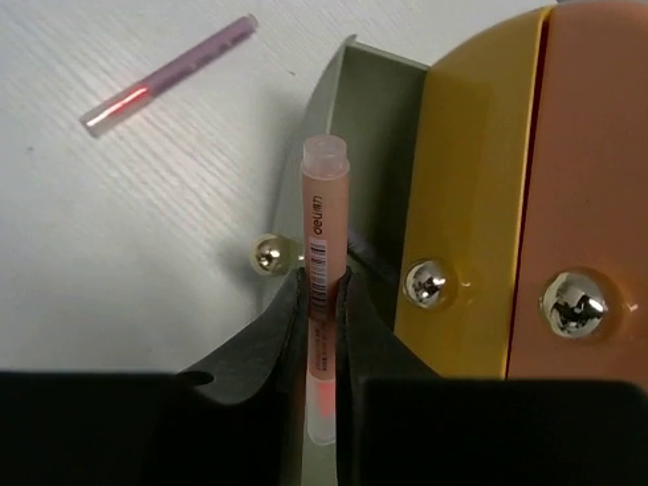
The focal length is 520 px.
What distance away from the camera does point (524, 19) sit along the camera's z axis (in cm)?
19.6

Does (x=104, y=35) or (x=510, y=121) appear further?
(x=104, y=35)

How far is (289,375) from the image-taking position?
8.4cm

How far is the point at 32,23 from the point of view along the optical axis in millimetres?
285

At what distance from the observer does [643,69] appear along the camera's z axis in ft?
0.491

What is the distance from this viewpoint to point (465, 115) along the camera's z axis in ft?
0.726

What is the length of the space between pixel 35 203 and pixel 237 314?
0.423ft

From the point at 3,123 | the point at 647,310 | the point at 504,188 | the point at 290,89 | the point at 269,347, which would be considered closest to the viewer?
the point at 269,347

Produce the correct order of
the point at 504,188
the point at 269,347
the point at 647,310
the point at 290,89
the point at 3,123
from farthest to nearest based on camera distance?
the point at 290,89
the point at 3,123
the point at 504,188
the point at 647,310
the point at 269,347

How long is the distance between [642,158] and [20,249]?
0.963 feet

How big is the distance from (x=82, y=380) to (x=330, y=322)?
11.1cm

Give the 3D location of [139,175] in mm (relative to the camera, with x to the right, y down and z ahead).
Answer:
(-107, -39, 305)

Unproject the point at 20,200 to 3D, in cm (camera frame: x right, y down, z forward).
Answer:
(-16.4, -2.3, 28.5)

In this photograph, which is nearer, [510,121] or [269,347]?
[269,347]

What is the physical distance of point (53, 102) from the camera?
0.949 ft

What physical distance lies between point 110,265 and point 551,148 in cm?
24.0

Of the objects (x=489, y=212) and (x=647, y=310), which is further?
(x=489, y=212)

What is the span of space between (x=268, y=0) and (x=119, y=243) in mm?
177

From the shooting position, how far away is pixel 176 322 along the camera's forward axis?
0.313 metres

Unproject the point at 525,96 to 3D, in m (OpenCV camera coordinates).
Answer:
(0.075, -0.055, 0.188)

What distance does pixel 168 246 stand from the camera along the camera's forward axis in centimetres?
31.1

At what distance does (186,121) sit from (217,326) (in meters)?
0.126

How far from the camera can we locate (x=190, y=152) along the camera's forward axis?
314mm
